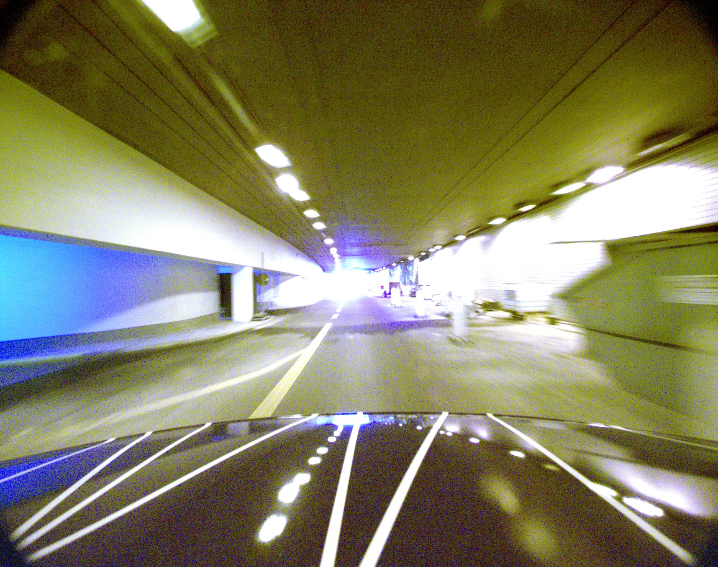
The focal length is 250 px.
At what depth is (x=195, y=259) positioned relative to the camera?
7.09 meters

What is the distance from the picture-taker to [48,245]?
3772 millimetres

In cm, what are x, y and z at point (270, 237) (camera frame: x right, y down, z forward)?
(-471, -256, 1320)

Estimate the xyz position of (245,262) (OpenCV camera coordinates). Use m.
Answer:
(-4.65, -0.96, 10.16)

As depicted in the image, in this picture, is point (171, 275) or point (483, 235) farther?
point (483, 235)

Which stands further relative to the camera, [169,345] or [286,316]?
[286,316]

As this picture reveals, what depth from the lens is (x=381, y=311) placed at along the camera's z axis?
1463 centimetres

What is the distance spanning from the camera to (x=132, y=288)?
7.42 metres

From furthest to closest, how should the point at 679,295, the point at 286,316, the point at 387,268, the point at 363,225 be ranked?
the point at 387,268 → the point at 286,316 → the point at 363,225 → the point at 679,295

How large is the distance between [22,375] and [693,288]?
37.5 feet

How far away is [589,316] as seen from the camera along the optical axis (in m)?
3.79

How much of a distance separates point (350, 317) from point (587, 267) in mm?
9183

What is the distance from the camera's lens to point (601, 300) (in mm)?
3573

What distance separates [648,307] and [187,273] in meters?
11.3

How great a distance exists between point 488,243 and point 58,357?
16.9 metres

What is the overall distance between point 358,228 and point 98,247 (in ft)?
30.9

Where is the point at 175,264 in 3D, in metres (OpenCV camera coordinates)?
(-5.27, -0.63, 7.18)

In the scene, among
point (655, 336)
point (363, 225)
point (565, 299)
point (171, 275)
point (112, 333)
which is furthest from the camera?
point (363, 225)

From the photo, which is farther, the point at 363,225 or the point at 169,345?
the point at 363,225

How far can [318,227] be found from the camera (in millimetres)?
11310

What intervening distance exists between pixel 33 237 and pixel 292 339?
18.5 ft

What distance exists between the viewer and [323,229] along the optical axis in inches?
460

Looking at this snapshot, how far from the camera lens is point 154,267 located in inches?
312
